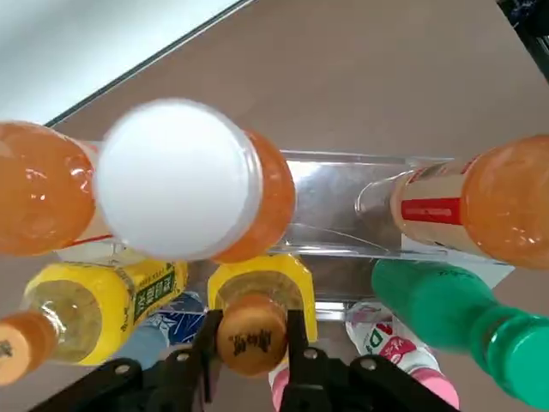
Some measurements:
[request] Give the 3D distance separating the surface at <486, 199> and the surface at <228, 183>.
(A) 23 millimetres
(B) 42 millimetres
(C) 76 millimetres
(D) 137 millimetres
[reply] D
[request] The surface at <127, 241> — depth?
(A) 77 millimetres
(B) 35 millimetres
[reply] A
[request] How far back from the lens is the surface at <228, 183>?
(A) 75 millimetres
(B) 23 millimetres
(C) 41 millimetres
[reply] A
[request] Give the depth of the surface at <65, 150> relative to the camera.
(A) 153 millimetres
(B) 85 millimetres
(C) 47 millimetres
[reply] A
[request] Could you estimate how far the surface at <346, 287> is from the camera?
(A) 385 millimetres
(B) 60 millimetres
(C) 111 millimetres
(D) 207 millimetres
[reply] A
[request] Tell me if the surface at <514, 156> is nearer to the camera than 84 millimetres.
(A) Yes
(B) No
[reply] B
